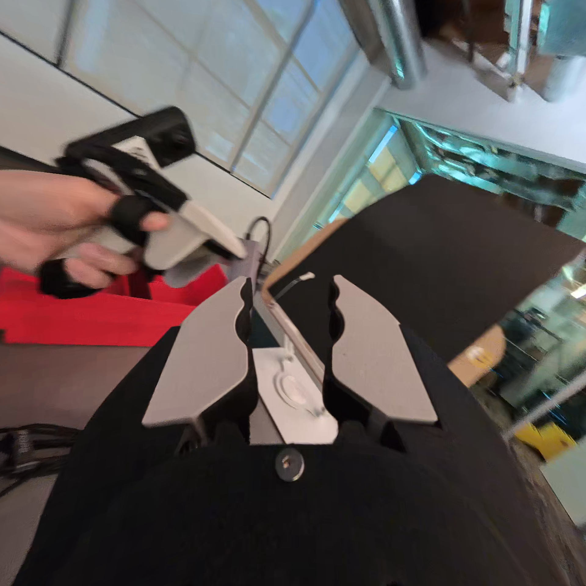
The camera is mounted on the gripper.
camera-to-red bin at (95,314) distance - 0.31 m.
farther one between pixel (374,53) and pixel (63,349) - Pixel (374,53).
lens-to-pixel (254,77) distance - 2.55 m.
relative depth pixel (166,74) wrt pixel (37,428) - 1.95 m.
camera range to pixel (568,429) - 4.00 m.
